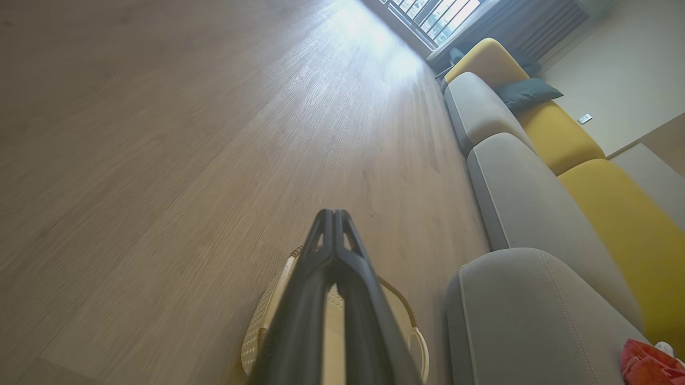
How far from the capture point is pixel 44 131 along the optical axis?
0.459 m

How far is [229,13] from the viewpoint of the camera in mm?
1086

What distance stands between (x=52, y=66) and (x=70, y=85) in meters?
0.063

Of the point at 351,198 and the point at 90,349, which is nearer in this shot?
the point at 90,349

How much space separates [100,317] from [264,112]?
66.4 cm

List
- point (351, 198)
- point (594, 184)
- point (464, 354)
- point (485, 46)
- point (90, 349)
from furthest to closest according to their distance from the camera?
point (485, 46), point (594, 184), point (351, 198), point (464, 354), point (90, 349)

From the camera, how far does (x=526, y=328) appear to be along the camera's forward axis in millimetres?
552

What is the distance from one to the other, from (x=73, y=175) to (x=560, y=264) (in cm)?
105.4

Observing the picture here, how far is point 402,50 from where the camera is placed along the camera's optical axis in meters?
2.765

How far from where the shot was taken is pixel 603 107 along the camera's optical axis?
6.927 ft

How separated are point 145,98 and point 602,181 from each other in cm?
223.0

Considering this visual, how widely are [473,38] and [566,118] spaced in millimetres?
1691

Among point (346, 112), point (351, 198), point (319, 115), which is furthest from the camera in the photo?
point (346, 112)

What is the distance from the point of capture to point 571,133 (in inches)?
72.61

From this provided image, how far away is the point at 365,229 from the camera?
82.2cm

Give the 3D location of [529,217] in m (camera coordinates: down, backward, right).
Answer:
(0.144, -1.146, 0.843)

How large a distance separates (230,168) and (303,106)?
1.525 feet

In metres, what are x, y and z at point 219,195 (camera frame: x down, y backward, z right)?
(0.024, -0.599, -0.274)

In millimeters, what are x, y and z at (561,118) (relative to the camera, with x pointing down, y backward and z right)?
(-520, -1995, 1738)

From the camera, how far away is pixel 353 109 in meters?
1.268

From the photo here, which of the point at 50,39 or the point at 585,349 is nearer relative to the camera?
the point at 585,349

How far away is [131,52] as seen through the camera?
0.678m

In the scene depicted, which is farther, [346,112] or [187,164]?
[346,112]
